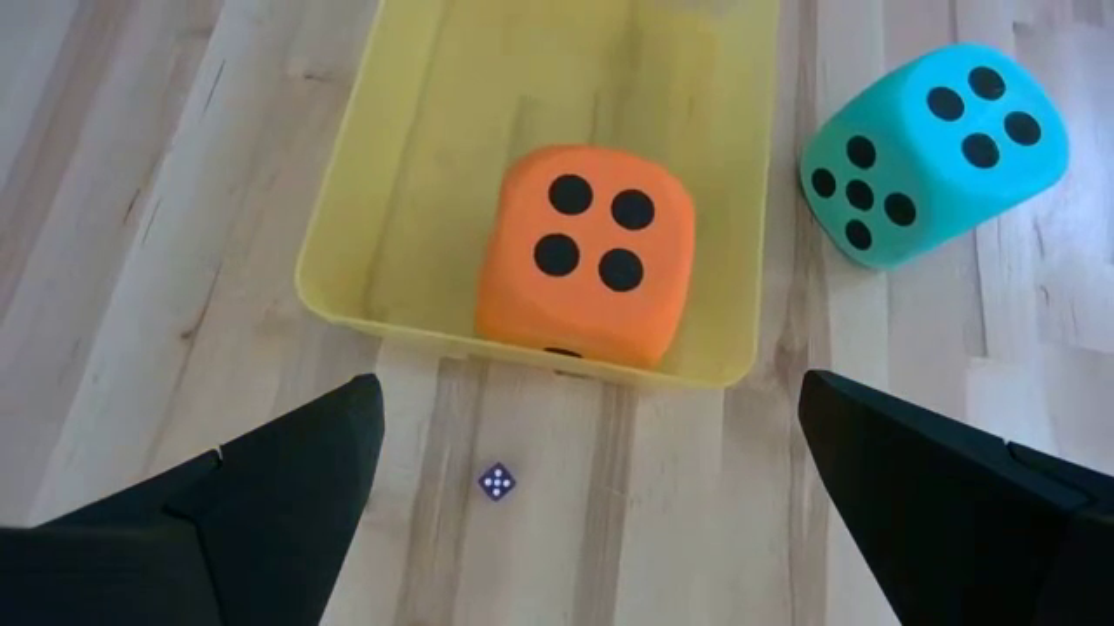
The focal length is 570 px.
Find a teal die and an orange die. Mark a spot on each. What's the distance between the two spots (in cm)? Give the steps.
Teal die: pixel (942, 148), depth: about 24.5 cm
Orange die: pixel (589, 246), depth: about 21.8 cm
Difference across the image: about 16.3 cm
Depth difference = 24.5 - 21.8 = 2.7 cm
Total distance = sqrt(difference across the image^2 + depth difference^2) = sqrt(16.3^2 + 2.7^2) = 16.5 cm
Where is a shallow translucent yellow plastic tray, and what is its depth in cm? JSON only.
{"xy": [496, 79], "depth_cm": 32.8}
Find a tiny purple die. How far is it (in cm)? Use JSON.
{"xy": [496, 480], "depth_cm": 26.8}
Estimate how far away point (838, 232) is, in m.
0.31
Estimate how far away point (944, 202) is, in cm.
24.6
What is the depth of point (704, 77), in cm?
33.9
